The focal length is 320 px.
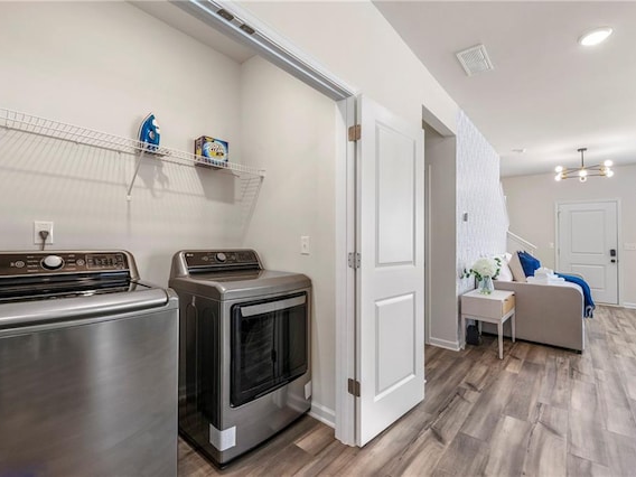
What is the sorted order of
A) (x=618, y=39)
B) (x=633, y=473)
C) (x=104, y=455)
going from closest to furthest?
(x=104, y=455) → (x=633, y=473) → (x=618, y=39)

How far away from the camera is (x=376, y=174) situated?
185cm

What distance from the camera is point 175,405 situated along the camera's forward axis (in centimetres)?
142

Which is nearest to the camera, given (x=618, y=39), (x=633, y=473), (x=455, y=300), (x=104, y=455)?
(x=104, y=455)

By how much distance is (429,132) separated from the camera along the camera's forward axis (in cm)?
341

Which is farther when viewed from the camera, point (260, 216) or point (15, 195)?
point (260, 216)

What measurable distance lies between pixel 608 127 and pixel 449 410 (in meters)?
4.02

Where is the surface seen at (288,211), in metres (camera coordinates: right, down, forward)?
(-0.20, -0.19, 2.23)

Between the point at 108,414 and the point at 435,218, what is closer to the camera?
the point at 108,414

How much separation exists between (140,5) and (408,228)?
2.21 m

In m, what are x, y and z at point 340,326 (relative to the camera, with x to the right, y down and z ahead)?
(0.13, 0.50, 1.82)

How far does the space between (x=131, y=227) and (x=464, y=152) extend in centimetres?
334

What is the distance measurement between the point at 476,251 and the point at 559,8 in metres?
2.64

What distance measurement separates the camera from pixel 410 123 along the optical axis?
7.14 ft

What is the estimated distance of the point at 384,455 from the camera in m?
1.72

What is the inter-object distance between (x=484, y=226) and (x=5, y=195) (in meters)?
4.64

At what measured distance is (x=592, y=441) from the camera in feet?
5.89

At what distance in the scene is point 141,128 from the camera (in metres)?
2.00

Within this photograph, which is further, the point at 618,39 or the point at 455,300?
the point at 455,300

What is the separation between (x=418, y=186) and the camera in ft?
7.27

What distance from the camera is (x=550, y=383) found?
255cm

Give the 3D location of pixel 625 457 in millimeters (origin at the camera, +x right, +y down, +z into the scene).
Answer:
(1660, 1181, 1656)

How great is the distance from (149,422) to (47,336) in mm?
532
